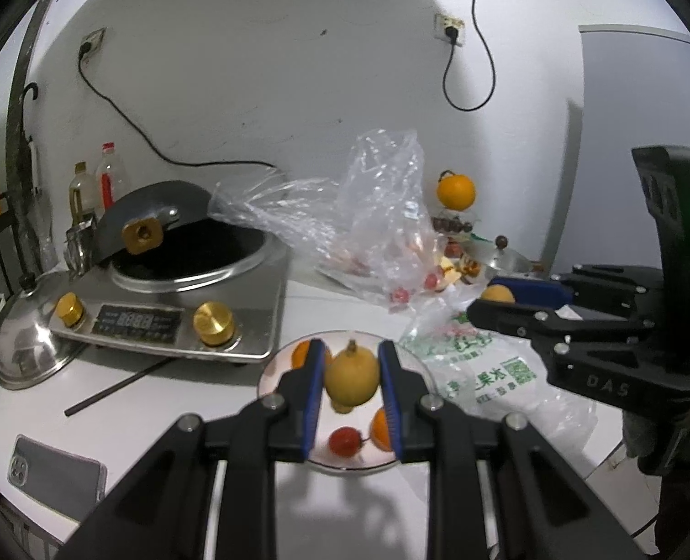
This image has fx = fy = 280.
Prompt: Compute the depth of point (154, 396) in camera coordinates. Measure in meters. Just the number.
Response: 0.240

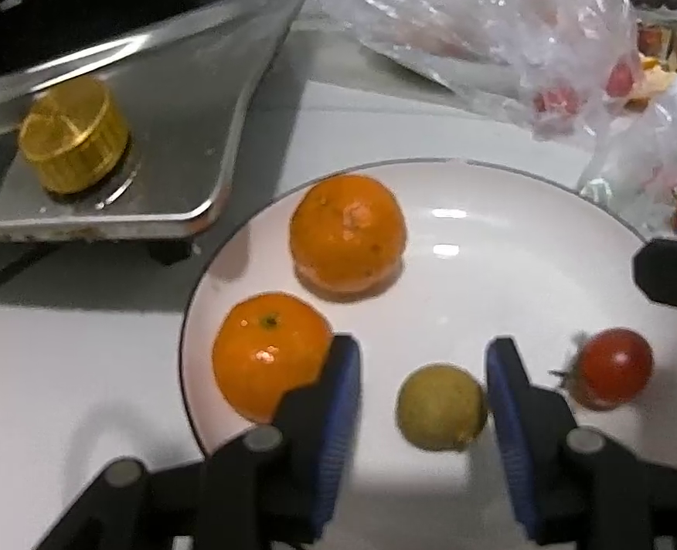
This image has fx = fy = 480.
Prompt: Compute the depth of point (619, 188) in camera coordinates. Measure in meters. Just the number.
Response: 0.207

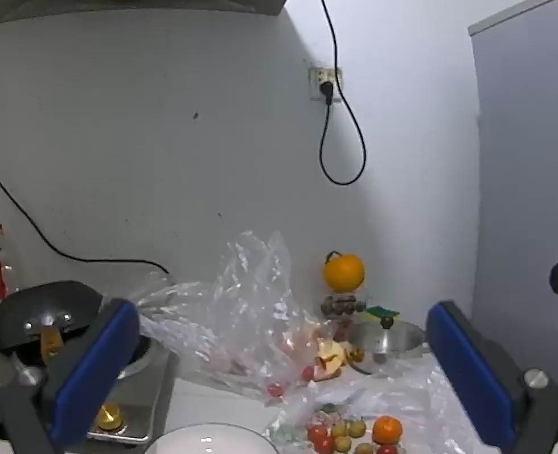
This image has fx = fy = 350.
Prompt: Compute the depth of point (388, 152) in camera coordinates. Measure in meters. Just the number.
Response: 0.929

